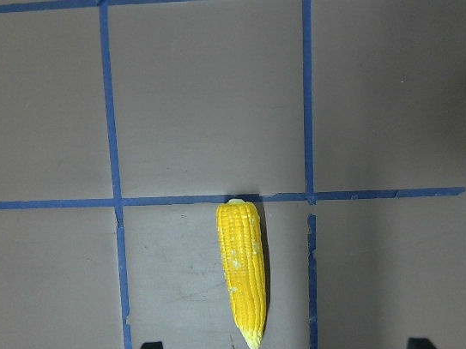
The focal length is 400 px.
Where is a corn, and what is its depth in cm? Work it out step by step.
Location: (238, 220)
Opposite edges: (226, 276), (264, 273)
Size in the image = sqrt((264 - 226)**2 + (276 - 273)**2) = 38 px
Actual size ~ 4.5 cm
Distance from the camera = focal length * actual size / size in the image = 400 * 4.5 / 38 = 47.4 cm
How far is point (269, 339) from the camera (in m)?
0.514
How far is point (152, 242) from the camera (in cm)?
50.5
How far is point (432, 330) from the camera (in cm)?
50.2
